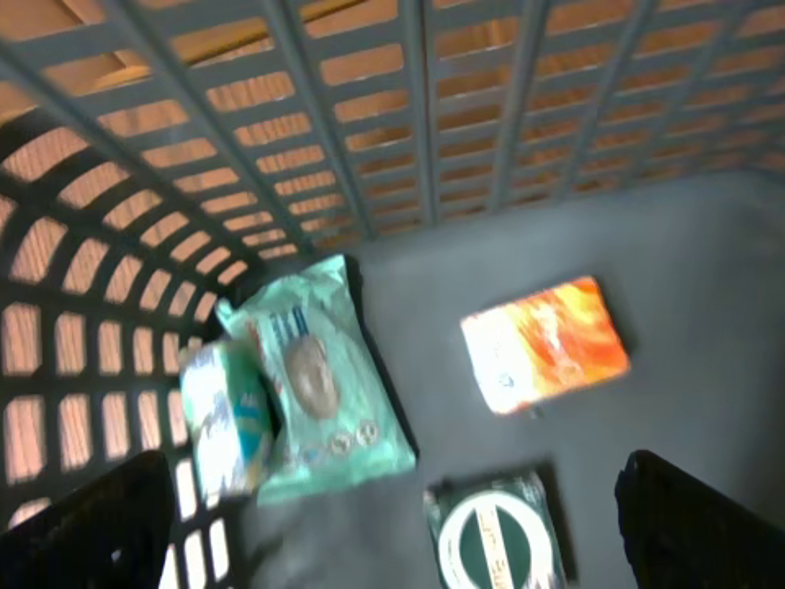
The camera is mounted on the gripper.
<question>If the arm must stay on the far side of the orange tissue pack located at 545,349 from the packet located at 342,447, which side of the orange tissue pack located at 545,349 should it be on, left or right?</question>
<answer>right</answer>
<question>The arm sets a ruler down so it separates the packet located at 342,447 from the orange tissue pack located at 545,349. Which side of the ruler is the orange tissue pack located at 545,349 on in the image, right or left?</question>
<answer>right</answer>
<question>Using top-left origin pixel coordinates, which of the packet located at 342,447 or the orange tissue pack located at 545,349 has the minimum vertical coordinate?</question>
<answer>the orange tissue pack</answer>
